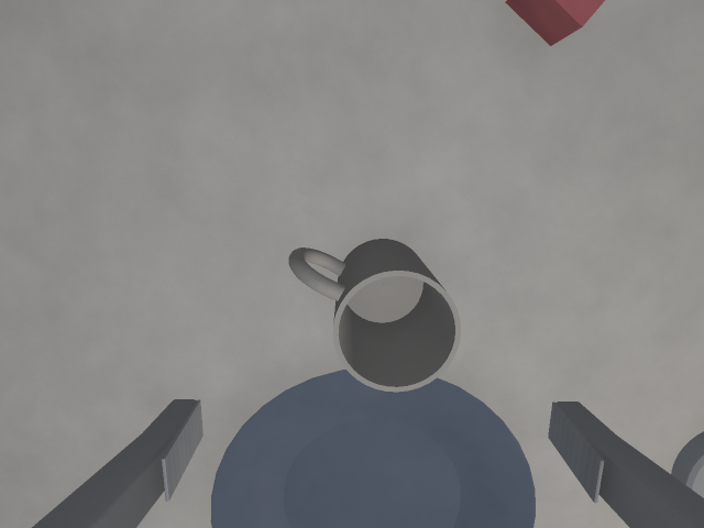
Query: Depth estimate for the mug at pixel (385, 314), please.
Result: 35.0 cm.
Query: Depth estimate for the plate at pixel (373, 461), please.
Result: 37.7 cm.
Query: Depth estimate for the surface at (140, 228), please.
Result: 33.9 cm.
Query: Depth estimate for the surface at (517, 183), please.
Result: 33.5 cm.
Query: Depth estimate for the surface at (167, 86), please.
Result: 31.9 cm.
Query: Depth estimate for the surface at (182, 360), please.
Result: 36.1 cm.
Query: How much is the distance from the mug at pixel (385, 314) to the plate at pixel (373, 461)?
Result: 12.9 cm.
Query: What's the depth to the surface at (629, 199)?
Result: 33.8 cm.
